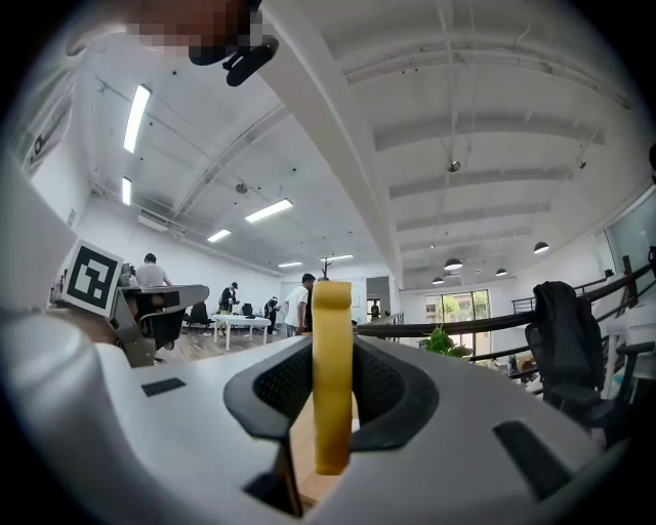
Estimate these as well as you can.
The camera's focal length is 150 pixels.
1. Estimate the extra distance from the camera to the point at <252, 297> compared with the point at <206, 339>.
319 centimeters
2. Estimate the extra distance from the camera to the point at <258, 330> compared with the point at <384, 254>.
291 centimeters
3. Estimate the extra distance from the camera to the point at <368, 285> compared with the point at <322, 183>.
322 centimeters
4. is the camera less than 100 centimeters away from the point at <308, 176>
No
